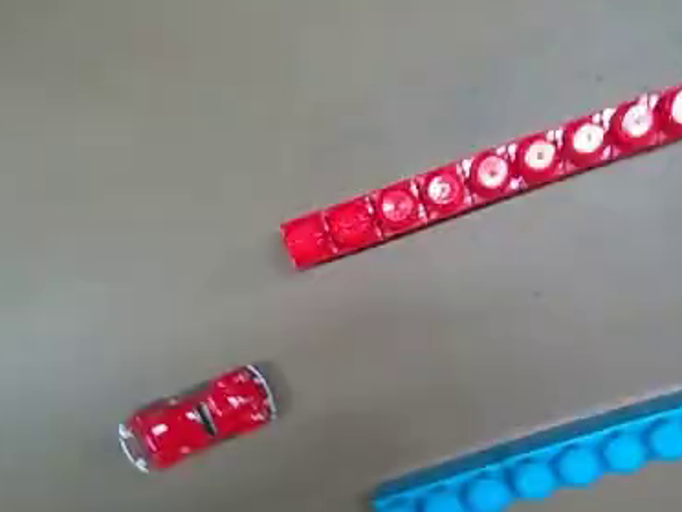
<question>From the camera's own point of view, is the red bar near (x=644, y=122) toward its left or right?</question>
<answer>right</answer>
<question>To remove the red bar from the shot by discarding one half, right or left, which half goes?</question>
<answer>right</answer>
